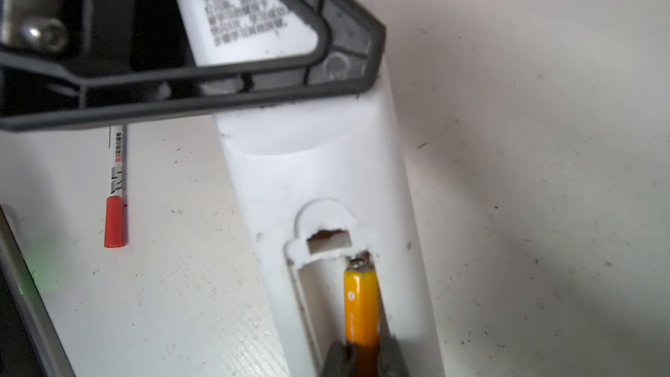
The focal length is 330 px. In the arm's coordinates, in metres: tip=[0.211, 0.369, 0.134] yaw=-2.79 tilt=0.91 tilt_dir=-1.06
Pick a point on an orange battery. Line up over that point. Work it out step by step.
Orange battery: at (361, 301)
Spot straight below the gripper: (360, 355)
Offset right in the image ≈ 0.003 m
Offset up in the image ≈ 0.013 m
Image right, in the arm's axes = (cos(yaw), sin(yaw)) = (cos(-2.79), sin(-2.79)) = (-0.939, -0.344)
Image up, in the arm's axes = (-sin(yaw), cos(yaw)) = (0.344, -0.939)
Move = offset right * image right + offset up * image up = 0.003 * (-0.939, -0.344) + 0.013 * (0.344, -0.939) = (0.002, -0.013) m
New position = tip + move = (0.211, 0.369) + (0.002, -0.013) = (0.213, 0.356) m
Distance to move = sqrt(0.002^2 + (-0.013)^2) = 0.013 m
Lined up before moving (within 0.02 m)? 0.013 < 0.02, so yes
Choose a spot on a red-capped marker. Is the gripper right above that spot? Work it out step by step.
Red-capped marker: at (115, 216)
Spot straight below the gripper: (360, 355)
Offset right in the image ≈ -0.227 m
Offset up in the image ≈ 0.084 m
Image right, in the arm's axes = (cos(yaw), sin(yaw)) = (cos(-2.79), sin(-2.79)) = (-0.939, -0.344)
Image up, in the arm's axes = (-sin(yaw), cos(yaw)) = (0.344, -0.939)
Move = offset right * image right + offset up * image up = -0.227 * (-0.939, -0.344) + 0.084 * (0.344, -0.939) = (0.242, -0.001) m
New position = tip + move = (0.211, 0.369) + (0.242, -0.001) = (0.453, 0.368) m
Distance to move = sqrt(0.242^2 + (-0.001)^2) = 0.242 m
Lined up (within 0.02 m)? 0.242 >= 0.02, so no
